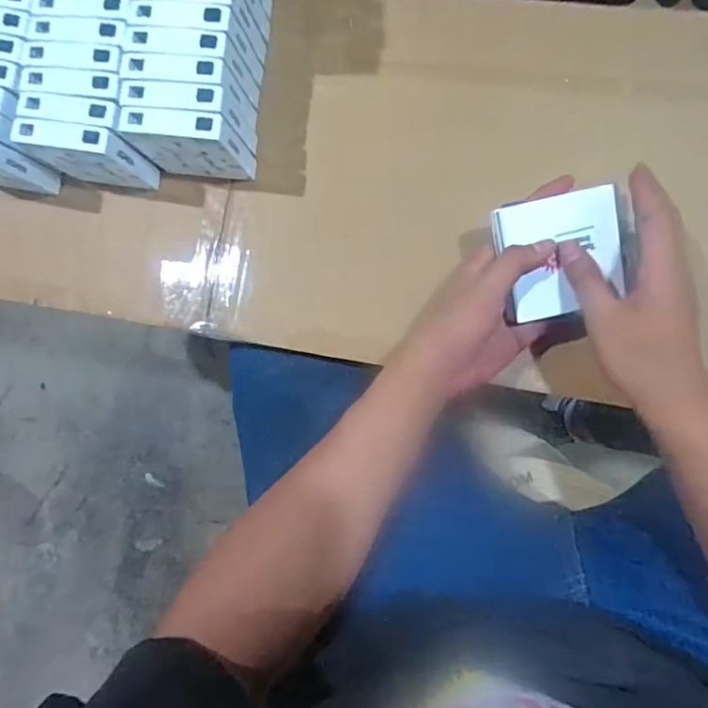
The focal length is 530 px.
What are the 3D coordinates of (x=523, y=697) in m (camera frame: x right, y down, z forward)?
(0.089, 0.181, 0.279)

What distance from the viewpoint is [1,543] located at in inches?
51.44

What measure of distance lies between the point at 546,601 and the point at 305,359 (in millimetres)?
267

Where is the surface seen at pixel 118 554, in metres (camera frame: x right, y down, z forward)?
(-0.570, 0.486, 1.285)

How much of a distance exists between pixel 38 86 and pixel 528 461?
54.8 centimetres

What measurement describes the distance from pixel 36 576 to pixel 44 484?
227mm

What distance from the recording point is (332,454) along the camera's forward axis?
15.71 inches

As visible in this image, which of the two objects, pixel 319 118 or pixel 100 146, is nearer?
pixel 100 146

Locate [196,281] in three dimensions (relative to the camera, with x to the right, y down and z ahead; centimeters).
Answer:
(-14.9, -6.9, 50.1)

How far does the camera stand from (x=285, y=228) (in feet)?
1.590

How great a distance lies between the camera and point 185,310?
50.2 cm

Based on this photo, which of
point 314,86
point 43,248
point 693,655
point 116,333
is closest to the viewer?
point 693,655

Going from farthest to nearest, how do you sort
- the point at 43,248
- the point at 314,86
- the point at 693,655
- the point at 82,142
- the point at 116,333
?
the point at 116,333 → the point at 43,248 → the point at 314,86 → the point at 82,142 → the point at 693,655

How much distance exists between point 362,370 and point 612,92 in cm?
32.5

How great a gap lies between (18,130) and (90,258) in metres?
0.126

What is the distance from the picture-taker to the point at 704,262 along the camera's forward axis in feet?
1.549

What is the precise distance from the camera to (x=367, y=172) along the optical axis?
493 millimetres

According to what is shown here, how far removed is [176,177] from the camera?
1.656ft

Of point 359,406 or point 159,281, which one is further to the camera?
point 159,281

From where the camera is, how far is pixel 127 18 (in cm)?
42.2

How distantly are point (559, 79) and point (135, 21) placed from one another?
0.359 m

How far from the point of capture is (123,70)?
422 mm

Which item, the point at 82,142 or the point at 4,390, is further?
the point at 4,390
